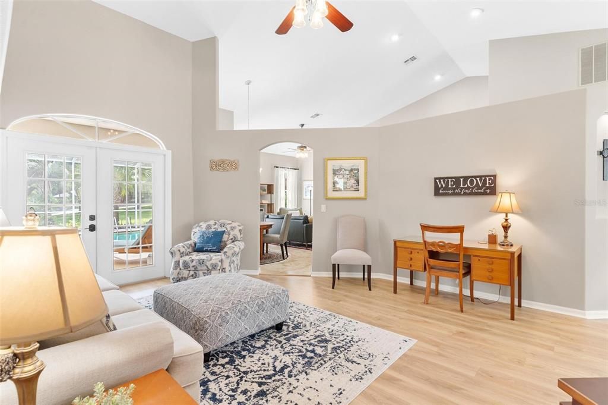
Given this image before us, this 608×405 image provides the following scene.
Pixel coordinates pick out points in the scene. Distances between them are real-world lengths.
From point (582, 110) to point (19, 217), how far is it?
629 centimetres

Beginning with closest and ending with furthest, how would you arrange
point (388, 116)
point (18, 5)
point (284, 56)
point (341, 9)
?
point (18, 5) < point (341, 9) < point (284, 56) < point (388, 116)

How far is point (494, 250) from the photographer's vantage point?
323 centimetres

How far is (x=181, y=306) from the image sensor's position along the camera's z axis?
95.0 inches

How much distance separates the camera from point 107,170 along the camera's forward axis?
163 inches

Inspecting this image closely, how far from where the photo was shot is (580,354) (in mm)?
2455

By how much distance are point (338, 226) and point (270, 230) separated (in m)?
3.82

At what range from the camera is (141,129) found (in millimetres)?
4387

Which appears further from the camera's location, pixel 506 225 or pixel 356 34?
pixel 356 34

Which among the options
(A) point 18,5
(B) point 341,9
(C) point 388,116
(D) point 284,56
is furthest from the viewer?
(C) point 388,116

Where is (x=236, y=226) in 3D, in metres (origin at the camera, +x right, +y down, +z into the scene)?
(-1.07, 0.39, 4.72)

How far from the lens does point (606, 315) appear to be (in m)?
3.17

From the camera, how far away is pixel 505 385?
2051mm

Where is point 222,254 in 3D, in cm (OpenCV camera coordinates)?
(-111, 71, 404)

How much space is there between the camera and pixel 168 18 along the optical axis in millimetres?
4371

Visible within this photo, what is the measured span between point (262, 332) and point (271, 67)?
4474 mm

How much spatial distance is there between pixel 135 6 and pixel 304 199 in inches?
330

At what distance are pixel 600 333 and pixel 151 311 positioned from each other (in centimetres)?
400

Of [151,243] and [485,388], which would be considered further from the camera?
[151,243]

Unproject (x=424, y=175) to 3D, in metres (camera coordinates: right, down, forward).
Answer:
(1.77, -0.40, 4.35)

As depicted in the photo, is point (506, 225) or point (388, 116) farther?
point (388, 116)

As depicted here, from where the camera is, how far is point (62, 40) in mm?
3619

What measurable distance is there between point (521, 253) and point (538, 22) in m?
3.14
